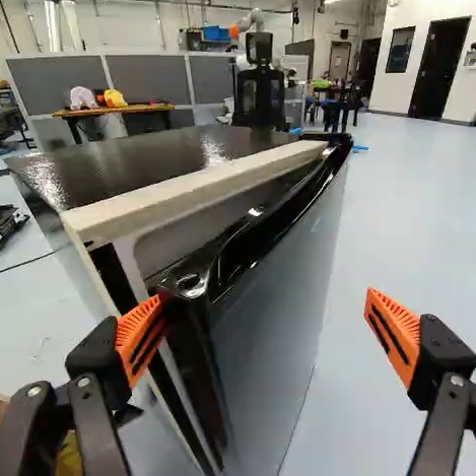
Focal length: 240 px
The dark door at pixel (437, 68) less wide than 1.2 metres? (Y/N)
Y

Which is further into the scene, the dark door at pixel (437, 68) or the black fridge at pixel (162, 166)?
The dark door

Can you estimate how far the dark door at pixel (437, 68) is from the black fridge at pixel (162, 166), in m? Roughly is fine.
7.5 metres

